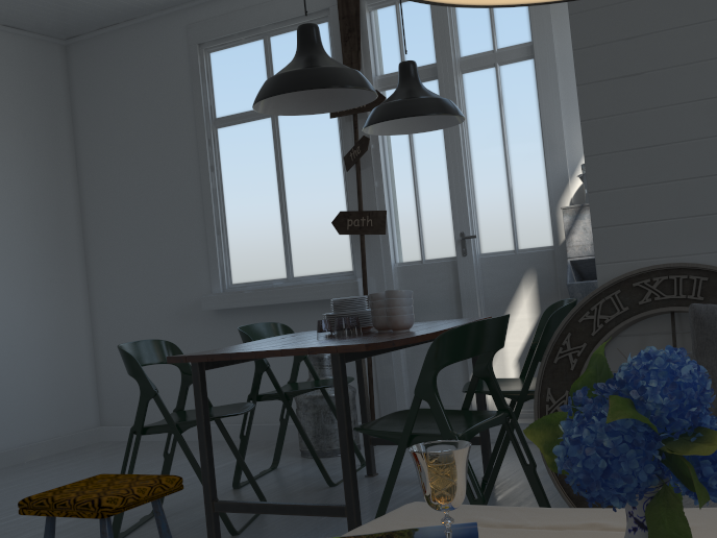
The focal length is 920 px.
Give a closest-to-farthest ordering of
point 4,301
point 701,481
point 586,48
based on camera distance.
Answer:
point 701,481, point 586,48, point 4,301

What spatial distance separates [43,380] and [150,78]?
108 inches

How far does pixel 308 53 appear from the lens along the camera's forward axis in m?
4.68

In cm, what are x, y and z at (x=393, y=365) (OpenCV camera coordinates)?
(26, 72, 690)

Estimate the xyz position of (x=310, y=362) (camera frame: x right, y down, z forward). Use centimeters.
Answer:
(-32, 62, 616)

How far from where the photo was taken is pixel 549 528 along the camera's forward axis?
1.67 metres

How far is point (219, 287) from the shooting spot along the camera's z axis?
766cm

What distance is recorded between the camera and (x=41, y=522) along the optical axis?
17.4 ft

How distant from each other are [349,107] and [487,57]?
6.14 feet

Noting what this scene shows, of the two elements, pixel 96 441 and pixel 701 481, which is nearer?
pixel 701 481

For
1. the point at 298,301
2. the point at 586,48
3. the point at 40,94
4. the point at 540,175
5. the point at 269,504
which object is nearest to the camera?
the point at 586,48

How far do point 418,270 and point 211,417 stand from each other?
103 inches

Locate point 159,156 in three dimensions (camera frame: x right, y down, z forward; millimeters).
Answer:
(-1711, -966, 7940)

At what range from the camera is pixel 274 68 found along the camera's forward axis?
7413 millimetres

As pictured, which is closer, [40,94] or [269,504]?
[269,504]

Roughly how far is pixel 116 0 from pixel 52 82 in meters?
1.22

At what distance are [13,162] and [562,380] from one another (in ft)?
18.6

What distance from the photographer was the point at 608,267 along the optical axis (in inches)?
149

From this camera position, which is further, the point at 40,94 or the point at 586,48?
the point at 40,94

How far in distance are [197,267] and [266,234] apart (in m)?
0.72

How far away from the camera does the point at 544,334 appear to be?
451cm

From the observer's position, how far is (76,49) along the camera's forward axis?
8374 millimetres

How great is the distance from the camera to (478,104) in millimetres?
6584
